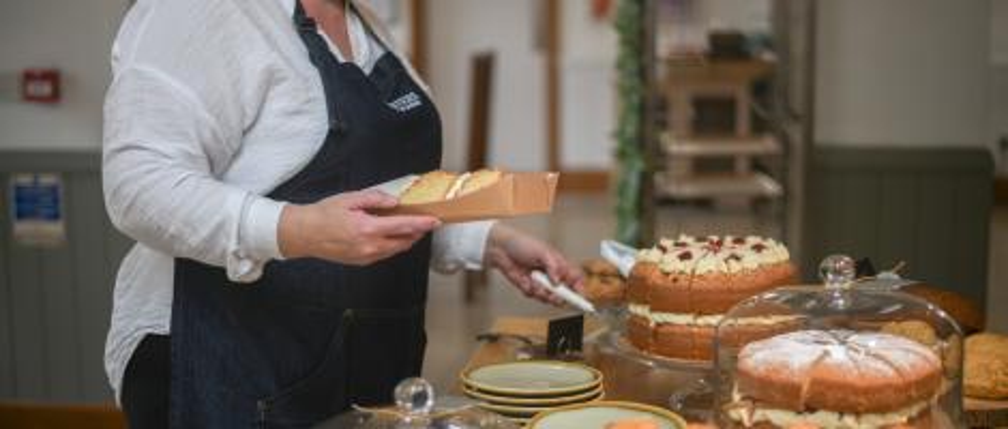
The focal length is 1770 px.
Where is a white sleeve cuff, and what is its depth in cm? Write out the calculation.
Pixel: (256, 239)
Opposite edges: (241, 282), (267, 198)
Size in pixels = √((267 - 241)² + (282 - 198)²) = 88 px
True size ≈ 9.4 cm
Distance = focal length × true size / size in pixels = 1770 × 9.4 / 88 = 189.1 cm
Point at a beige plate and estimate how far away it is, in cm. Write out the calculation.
Pixel: (532, 378)
Opposite edges: (462, 378), (601, 378)
Size in pixels = 601 - 462 = 139 px
True size ≈ 16.3 cm
Distance = focal length × true size / size in pixels = 1770 × 16.3 / 139 = 207.6 cm
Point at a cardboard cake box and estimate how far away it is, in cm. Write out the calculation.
Pixel: (485, 200)
Opposite edges: (376, 213), (554, 194)
Size in pixels = √((554 - 376)² + (213 - 194)²) = 179 px
True size ≈ 19.0 cm
Distance = focal length × true size / size in pixels = 1770 × 19.0 / 179 = 187.9 cm
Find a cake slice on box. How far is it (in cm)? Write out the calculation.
Pixel: (447, 185)
Opposite edges: (399, 198), (502, 174)
Size in pixels = √((502 - 399)² + (198 - 174)²) = 106 px
True size ≈ 11.5 cm
Distance = focal length × true size / size in pixels = 1770 × 11.5 / 106 = 192.0 cm
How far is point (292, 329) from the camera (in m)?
2.09
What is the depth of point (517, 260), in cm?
238.3
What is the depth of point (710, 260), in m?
2.27
